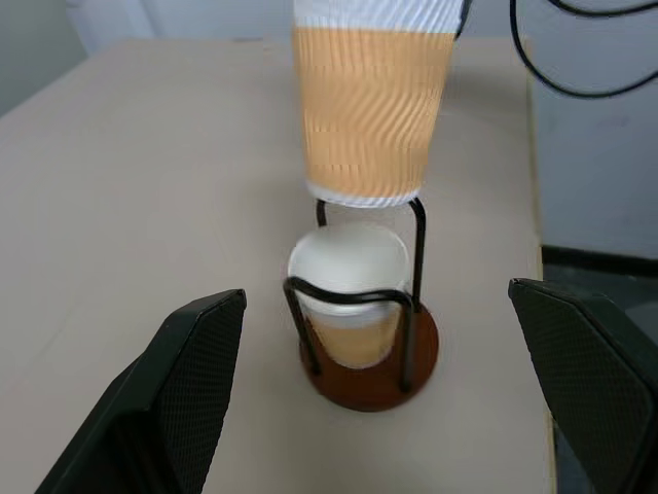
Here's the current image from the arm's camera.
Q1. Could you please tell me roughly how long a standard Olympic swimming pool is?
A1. About 50 metres

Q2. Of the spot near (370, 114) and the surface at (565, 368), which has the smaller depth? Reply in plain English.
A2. The surface at (565, 368) is nearer.

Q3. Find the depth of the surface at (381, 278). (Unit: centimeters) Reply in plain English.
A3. Around 20.6cm.

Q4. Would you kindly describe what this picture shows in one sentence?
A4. Between the two dark jaws of an open gripper, a pale tabletop holds a black wire stand with a round brown base and a cup inside it, while another ribbed tan and white cup appears above it and a black cable hangs at the upper right.

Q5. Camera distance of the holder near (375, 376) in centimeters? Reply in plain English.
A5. That's 27.9cm.

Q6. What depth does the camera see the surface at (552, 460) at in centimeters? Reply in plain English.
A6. Roughly 24.7cm.

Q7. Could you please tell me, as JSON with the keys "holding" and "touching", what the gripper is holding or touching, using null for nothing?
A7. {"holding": null, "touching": null}

